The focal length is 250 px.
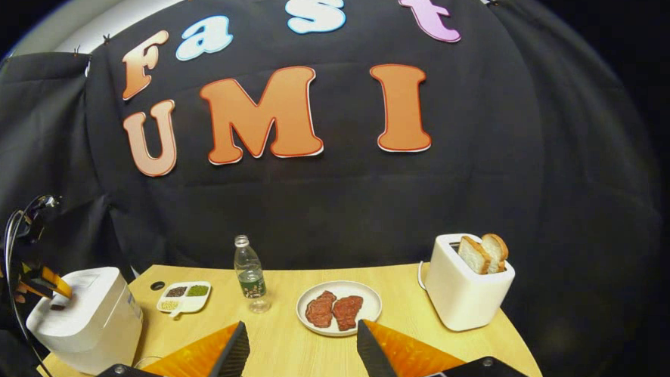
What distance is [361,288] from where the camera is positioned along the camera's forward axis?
0.563 meters

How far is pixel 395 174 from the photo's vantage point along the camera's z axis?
68.4 cm

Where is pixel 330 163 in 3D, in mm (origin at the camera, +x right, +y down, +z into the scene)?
(-10, -81, 687)

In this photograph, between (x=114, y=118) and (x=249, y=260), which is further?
(x=114, y=118)

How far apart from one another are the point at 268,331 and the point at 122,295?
1.124 feet

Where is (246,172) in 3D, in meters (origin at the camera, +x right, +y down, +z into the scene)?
(-0.266, -0.059, 0.701)

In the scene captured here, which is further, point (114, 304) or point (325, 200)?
point (325, 200)

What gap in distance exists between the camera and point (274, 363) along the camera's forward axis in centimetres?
33.1

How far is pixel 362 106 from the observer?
25.61 inches

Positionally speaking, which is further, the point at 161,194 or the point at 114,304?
the point at 161,194

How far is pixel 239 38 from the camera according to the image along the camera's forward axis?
23.84 inches

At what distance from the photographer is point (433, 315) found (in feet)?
1.485

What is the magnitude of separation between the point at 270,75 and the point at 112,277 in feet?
2.390

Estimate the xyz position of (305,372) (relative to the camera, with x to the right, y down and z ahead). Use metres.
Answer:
(-0.037, 0.368, 0.311)

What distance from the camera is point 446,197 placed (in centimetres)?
68.5

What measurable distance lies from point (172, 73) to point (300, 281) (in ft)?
2.967

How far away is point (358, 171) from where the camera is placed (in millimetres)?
688

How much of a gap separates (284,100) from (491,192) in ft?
2.302

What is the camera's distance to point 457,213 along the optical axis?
692mm

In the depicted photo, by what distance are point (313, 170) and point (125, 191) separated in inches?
30.15

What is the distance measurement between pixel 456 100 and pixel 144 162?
3.483ft
